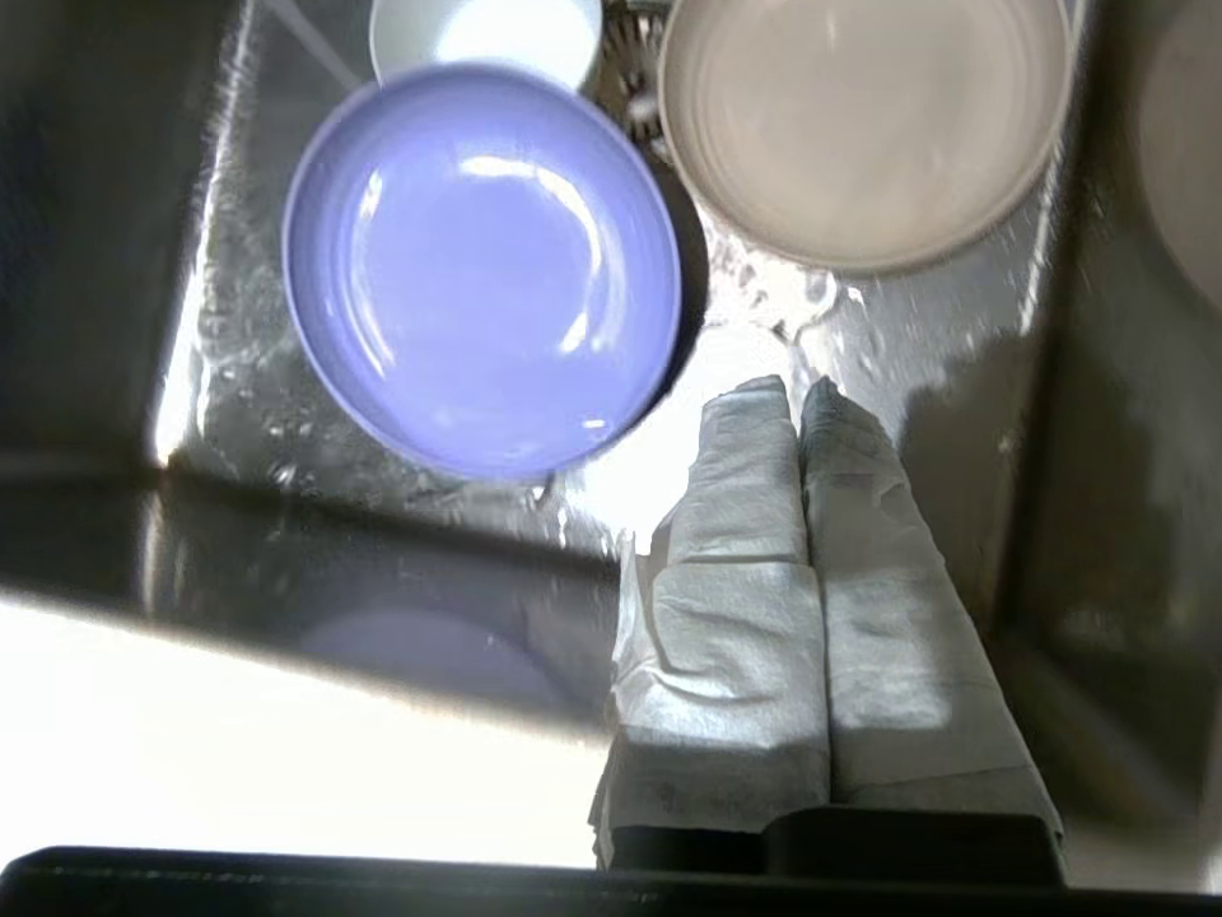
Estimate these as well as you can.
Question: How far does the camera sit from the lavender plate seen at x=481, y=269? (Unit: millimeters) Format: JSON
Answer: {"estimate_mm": 404}

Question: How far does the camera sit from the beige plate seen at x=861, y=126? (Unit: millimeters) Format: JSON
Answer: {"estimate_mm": 420}

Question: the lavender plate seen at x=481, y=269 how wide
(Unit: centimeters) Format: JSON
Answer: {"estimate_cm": 19.4}

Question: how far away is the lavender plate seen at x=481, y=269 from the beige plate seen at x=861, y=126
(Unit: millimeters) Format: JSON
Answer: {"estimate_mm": 205}

